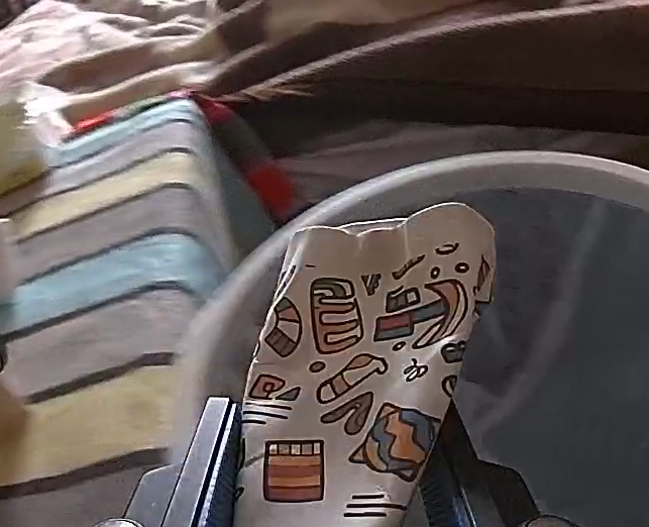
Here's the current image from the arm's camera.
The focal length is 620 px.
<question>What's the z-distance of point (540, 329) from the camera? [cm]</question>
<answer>33.5cm</answer>
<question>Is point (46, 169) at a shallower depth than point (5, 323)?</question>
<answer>No</answer>
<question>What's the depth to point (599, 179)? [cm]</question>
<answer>26.8cm</answer>
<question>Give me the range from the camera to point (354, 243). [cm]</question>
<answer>12.3cm</answer>
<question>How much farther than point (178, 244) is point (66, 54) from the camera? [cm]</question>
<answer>67.1cm</answer>
